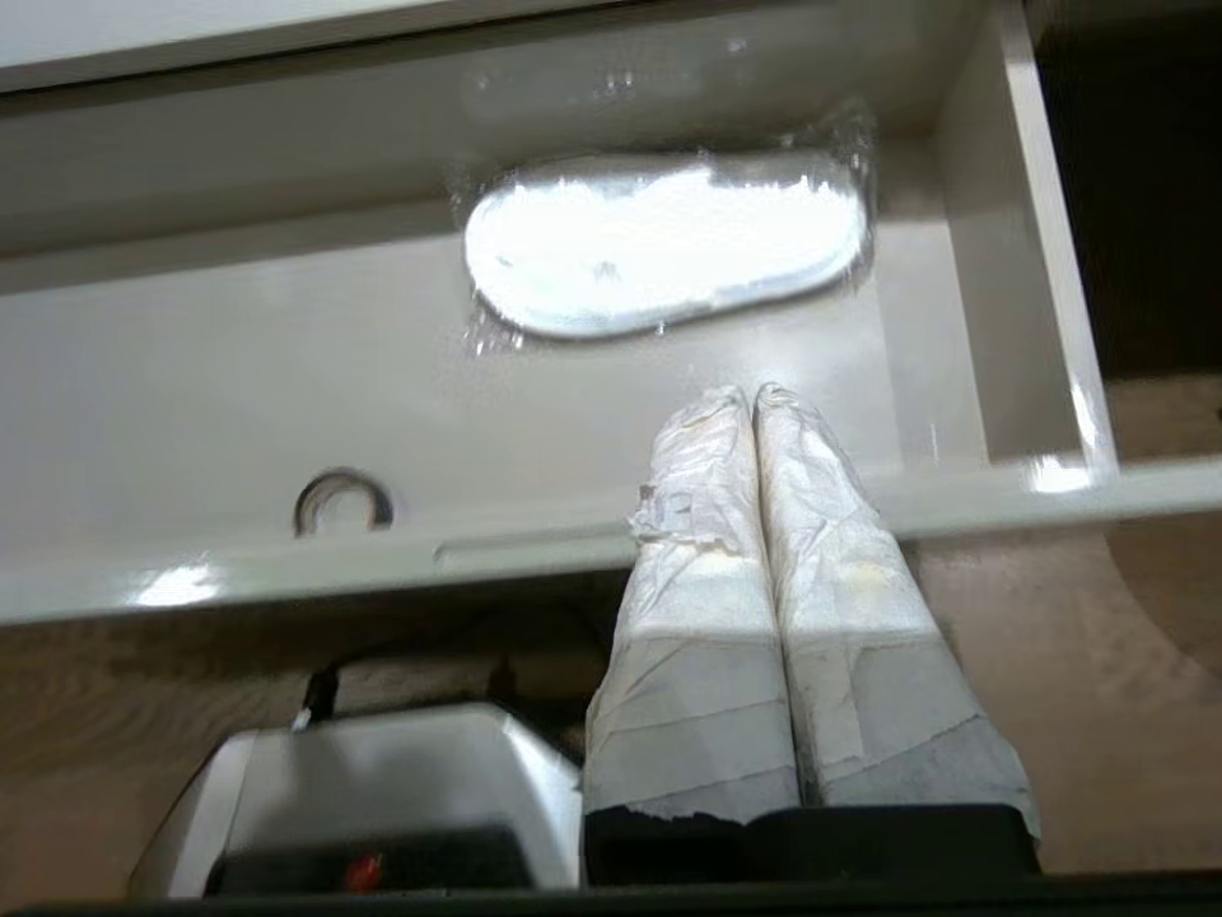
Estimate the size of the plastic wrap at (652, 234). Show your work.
True span ≈ 27.9 cm
Endpoints: (467, 265), (872, 199)
Span in pixels = sqrt((872 - 467)^2 + (265 - 199)^2) = 410 px
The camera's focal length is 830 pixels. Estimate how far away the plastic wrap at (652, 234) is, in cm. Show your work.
Distance = focal length * true span / span in pixels = 830 * 27.9 / 410 = 56.5 cm
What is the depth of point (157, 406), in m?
0.595
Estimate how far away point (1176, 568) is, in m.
0.902
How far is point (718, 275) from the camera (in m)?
0.559
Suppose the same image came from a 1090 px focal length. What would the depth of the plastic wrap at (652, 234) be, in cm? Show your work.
Distance = focal length * true span / span in pixels = 1090 * 27.9 / 410 = 74.2 cm
